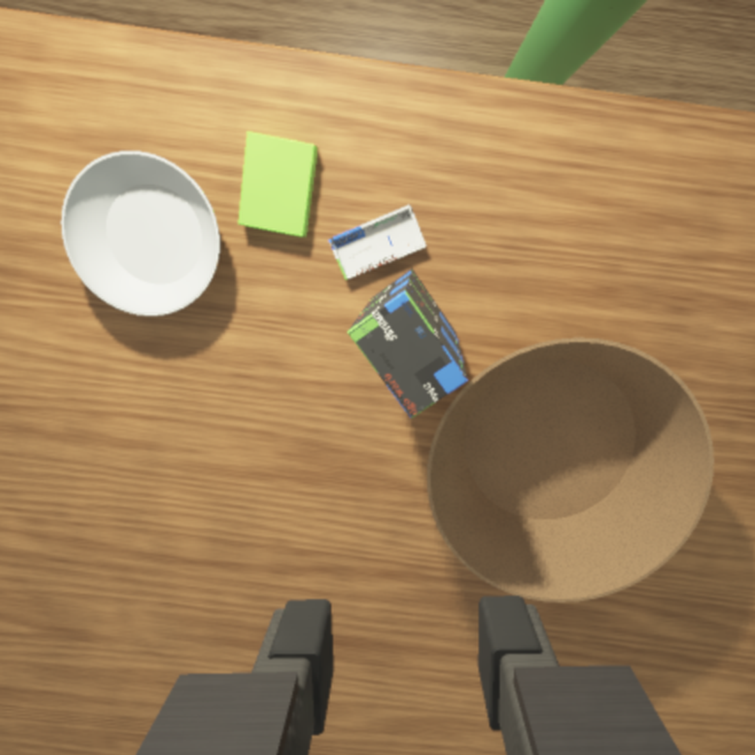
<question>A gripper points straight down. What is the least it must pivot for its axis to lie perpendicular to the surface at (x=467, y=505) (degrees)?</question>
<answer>69</answer>
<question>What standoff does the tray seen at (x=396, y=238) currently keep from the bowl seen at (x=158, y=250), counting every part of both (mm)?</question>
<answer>83</answer>
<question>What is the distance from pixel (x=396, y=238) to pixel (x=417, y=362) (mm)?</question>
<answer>182</answer>
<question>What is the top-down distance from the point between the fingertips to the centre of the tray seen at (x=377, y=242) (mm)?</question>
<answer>82</answer>
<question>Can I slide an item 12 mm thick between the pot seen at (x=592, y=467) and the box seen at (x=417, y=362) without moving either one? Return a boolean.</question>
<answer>true</answer>
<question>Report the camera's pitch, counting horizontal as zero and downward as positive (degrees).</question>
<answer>76</answer>
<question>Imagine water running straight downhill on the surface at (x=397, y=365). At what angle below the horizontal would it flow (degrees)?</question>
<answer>0</answer>
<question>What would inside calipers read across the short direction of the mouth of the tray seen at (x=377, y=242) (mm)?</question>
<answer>30</answer>
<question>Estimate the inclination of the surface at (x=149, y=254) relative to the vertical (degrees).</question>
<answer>90</answer>
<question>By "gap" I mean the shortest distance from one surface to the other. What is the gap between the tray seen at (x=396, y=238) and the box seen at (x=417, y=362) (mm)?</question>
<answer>12</answer>
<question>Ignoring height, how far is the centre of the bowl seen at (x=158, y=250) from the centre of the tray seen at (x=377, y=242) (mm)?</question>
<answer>178</answer>
